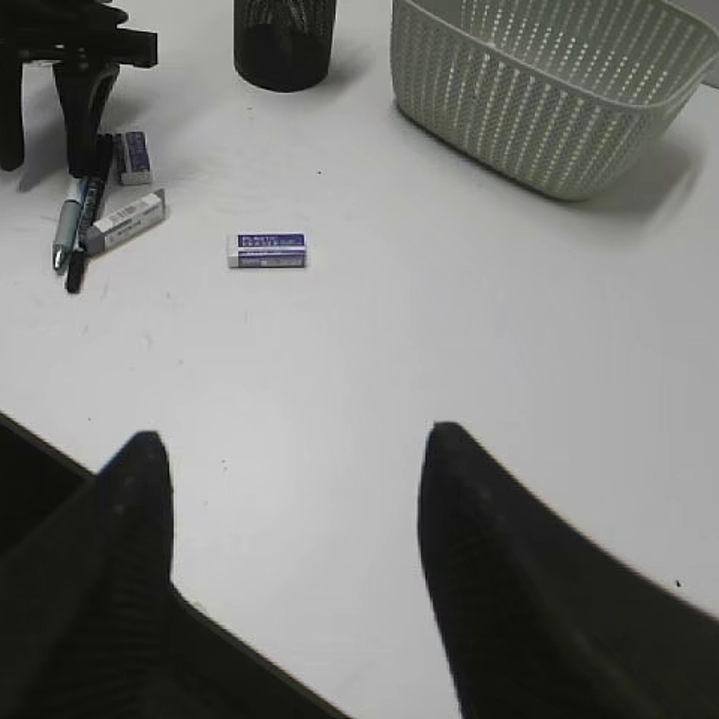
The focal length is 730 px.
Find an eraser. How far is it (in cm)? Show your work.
Location: (249, 250)
Edges: (228, 250), (306, 250)
Size in the image = 306 - 228 = 78 px
Physical size ≈ 4.7 cm
Depth = focal length * physical size / size in the image = 730 * 4.7 / 78 = 44.0 cm
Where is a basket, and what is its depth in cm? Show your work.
Location: (551, 90)
Edges: (397, 99), (688, 99)
Size in the image = 688 - 397 = 291 px
Physical size ≈ 19.0 cm
Depth = focal length * physical size / size in the image = 730 * 19.0 / 291 = 47.7 cm
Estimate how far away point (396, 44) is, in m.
0.512
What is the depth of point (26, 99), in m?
0.535
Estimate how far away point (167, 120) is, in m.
0.532
